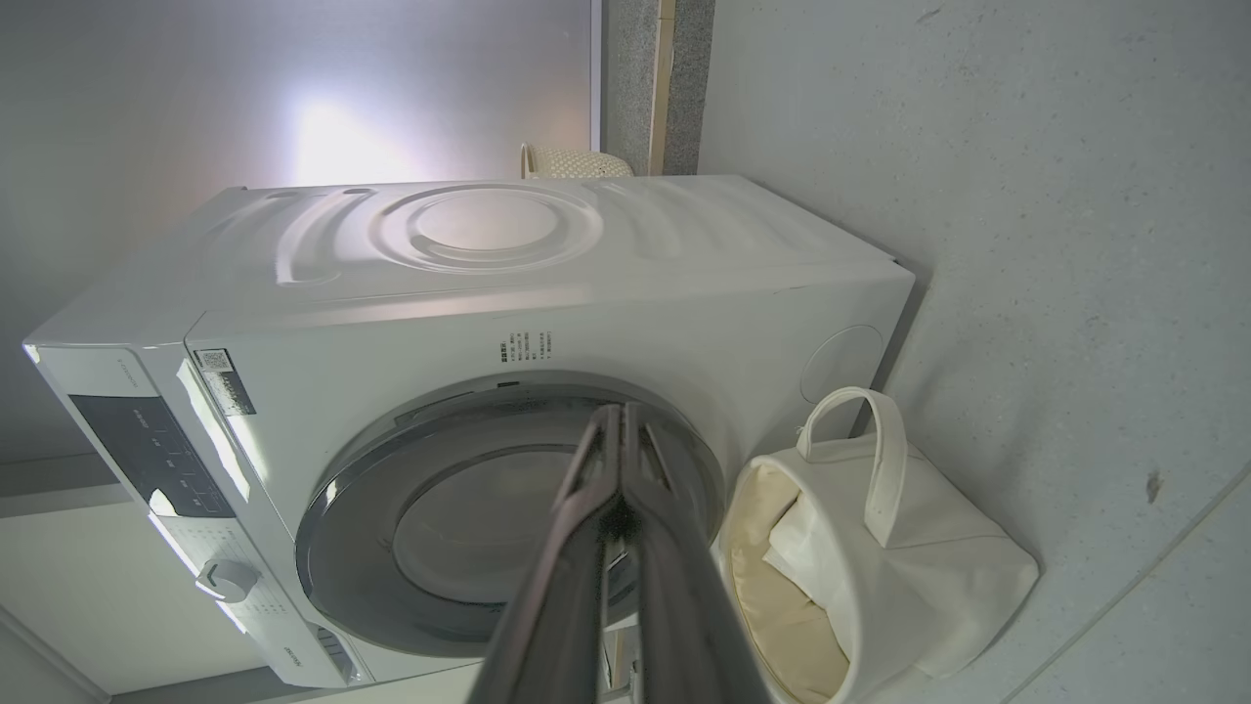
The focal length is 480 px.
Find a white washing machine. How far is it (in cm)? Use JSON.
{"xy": [332, 373], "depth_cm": 36.7}
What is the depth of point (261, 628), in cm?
52.6
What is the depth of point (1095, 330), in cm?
36.4
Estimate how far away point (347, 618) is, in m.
0.51
